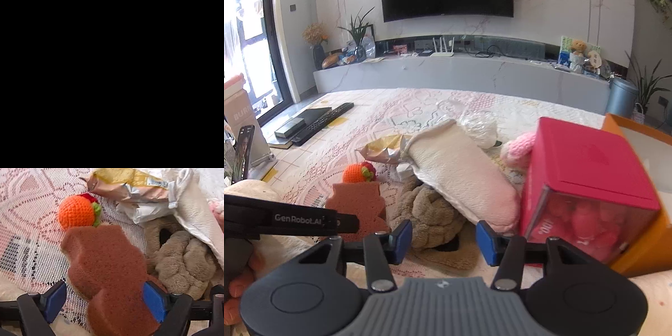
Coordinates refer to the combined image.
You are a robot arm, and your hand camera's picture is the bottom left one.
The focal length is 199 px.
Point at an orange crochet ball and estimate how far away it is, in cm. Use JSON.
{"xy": [76, 215], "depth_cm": 19.9}
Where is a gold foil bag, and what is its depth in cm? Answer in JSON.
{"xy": [130, 185], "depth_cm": 21.8}
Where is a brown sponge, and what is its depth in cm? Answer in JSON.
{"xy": [104, 262], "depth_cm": 15.1}
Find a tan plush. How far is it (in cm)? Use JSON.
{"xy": [180, 262], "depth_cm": 18.4}
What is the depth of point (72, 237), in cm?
16.7
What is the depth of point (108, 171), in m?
0.228
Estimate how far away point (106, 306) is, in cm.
12.7
